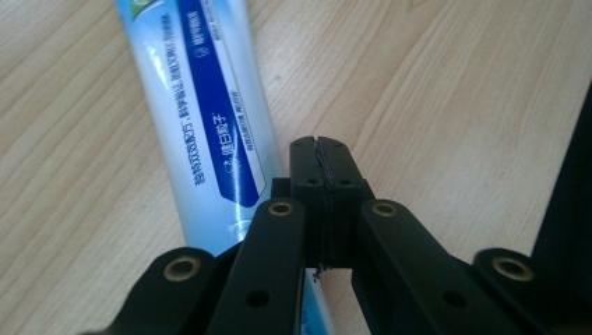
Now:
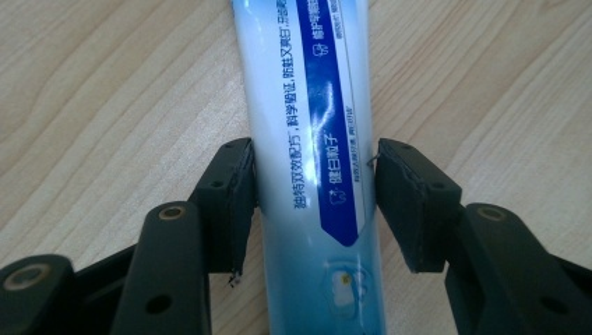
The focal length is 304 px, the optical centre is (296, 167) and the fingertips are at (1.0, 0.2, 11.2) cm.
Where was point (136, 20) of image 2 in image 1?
[51, 59]
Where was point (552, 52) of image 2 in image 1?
[426, 39]
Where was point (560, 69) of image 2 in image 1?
[436, 51]
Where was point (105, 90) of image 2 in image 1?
[21, 123]
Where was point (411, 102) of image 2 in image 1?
[311, 95]
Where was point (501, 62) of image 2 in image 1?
[385, 51]
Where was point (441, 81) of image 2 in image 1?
[336, 73]
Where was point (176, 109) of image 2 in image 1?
[93, 131]
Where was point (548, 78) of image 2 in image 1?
[427, 60]
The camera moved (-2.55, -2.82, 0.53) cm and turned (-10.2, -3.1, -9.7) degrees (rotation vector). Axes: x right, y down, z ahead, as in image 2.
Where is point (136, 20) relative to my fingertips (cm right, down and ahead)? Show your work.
Match in image 1: (51, 59)
Lens distortion: small
Without the rotation = (51, 59) rotated by (10.2, 3.1, 9.7) degrees = (83, -43)
Parallax in y = -43 - 20 = -63 px
Pixels from centre = -43 - 167 = -210 px
Depth = (focal length · move down - pixels from centre · move ahead) / parallax = (304 · (-2.82) - (-210) · 0.53) / (-63) = (-857.28 - (-111.3)) / (-63) = -745.98 / (-63) = 11.8 cm
Right of the camera = (x - centre x) · depth / focal length = (136 - 296) · 11.8 / 304 = -6.2 cm
Down from the camera = (y - centre y) · depth / focal length = (20 - 167) · 11.8 / 304 = -5.7 cm
From the fingertips = (right, down, depth) - fingertips = (-6.2, -5.7, 11.8) - (1.0, 0.2, 11.2) = (-7.2, -5.9, 0.6) cm
Would the fingertips close on that exact spot? no
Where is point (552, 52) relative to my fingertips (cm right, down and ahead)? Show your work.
Match in image 1: (426, 39)
Lens distortion: small
Without the rotation = (426, 39) rotated by (10.2, 3.1, 9.7) degrees = (487, -6)
Parallax in x = 487 - 552 = -65 px
Pixels from centre = 487 - 296 = 191 px
Depth = (focal length · move right - pixels from centre · move ahead) / parallax = (304 · (-2.55) - 191 · 0.53) / (-65) = (-775.2 - 101.23) / (-65) = -876.43 / (-65) = 13.5 cm
Right of the camera ≈ 11.5 cm
Down from the camera ≈ -5.2 cm
From the fingertips = (right, down, depth) - fingertips = (11.5, -5.2, 13.5) - (1.0, 0.2, 11.2) = (10.5, -5.4, 2.3) cm
Would the fingertips close on that exact spot? no
